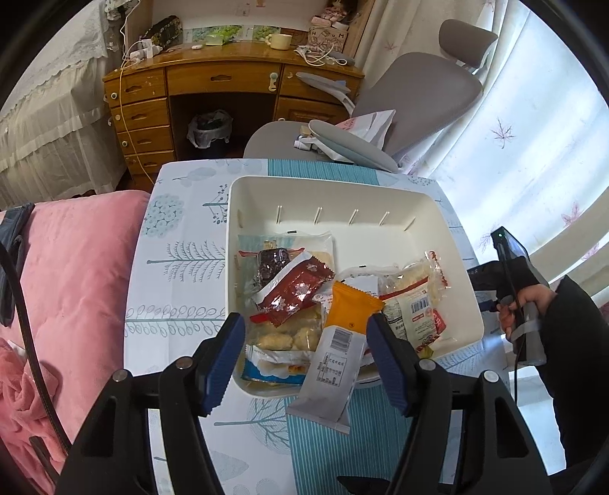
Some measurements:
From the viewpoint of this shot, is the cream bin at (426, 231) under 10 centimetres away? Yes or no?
no
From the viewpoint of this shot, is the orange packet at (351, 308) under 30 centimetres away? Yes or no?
yes
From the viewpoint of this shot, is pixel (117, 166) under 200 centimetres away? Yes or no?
yes
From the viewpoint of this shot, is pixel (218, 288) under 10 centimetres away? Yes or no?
no
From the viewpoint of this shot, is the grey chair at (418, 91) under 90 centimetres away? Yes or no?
yes
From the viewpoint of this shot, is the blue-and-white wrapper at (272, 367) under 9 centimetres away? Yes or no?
no
